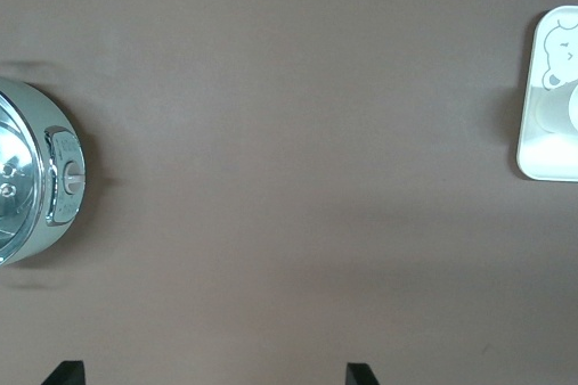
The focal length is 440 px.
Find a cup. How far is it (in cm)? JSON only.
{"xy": [570, 109], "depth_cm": 50.2}
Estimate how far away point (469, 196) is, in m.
0.61
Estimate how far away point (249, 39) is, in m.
0.59
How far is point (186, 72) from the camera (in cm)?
59.7
